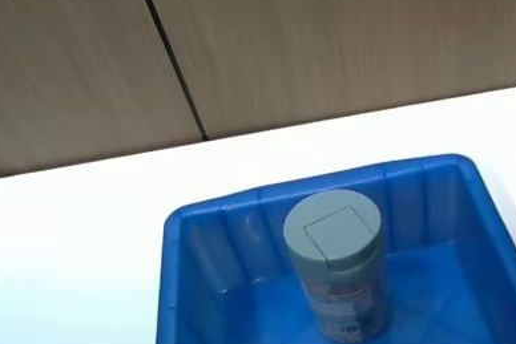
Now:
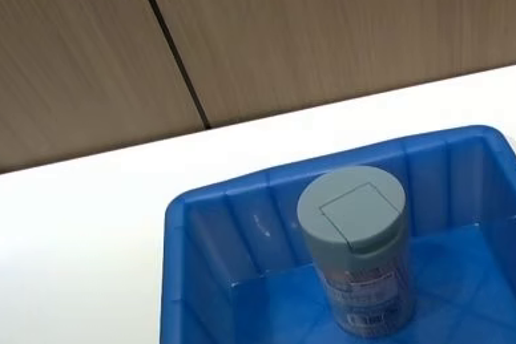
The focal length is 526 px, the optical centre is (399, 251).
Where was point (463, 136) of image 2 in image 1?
[438, 163]
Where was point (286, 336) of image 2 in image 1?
[271, 340]
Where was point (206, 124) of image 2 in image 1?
[204, 135]
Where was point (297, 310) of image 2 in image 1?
[281, 316]
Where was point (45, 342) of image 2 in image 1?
[48, 338]
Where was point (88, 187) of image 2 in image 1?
[90, 193]
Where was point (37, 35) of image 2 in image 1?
[49, 50]
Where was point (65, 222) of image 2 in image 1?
[68, 225]
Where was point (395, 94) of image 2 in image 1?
[384, 114]
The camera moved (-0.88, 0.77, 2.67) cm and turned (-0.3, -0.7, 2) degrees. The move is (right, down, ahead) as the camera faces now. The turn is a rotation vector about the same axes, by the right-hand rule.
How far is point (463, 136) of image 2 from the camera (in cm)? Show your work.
Match in image 1: (438, 163)
Lens distortion: small
Corrected for the turn = (438, 163) rotated by (0.3, 0.7, -2) degrees = (441, 159)
Parallax in y = 159 - 136 = 23 px
Pixels from centre = 159 - 251 = -92 px
Depth = (focal length · move down - pixels from centre · move ahead) / parallax = (526 · 0.77 - (-92) · 2.67) / 23 = (405.02 - (-245.64)) / 23 = 650.66 / 23 = 28.3 cm
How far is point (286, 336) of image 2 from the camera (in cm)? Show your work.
Match in image 1: (271, 340)
Lens distortion: small
Corrected for the turn = (271, 340) rotated by (0.3, 0.7, -2) degrees = (281, 341)
Parallax in x = 281 - 286 = -5 px, too small to triangulate
Depth ≈ 27.7 cm
